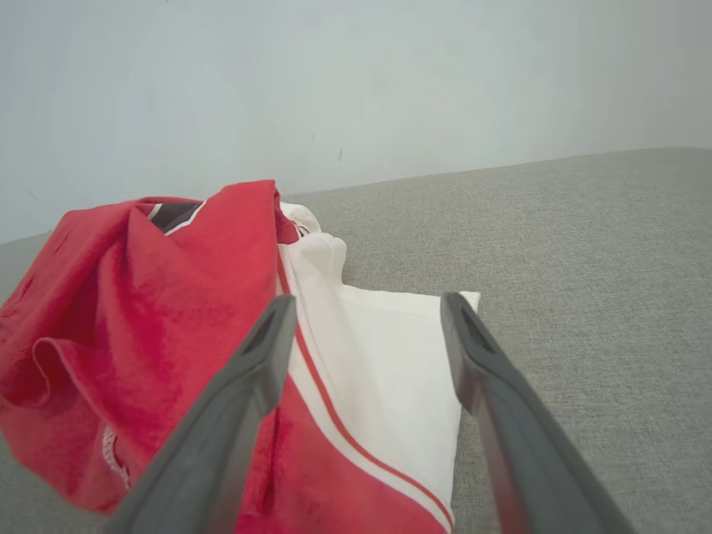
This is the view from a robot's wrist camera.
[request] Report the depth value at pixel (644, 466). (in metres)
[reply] about 0.126 metres
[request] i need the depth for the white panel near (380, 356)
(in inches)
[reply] about 7.7 inches
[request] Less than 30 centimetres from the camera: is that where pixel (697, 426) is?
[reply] yep
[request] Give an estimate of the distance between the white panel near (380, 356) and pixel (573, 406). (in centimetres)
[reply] about 9.7 centimetres
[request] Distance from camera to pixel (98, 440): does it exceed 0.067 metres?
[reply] yep
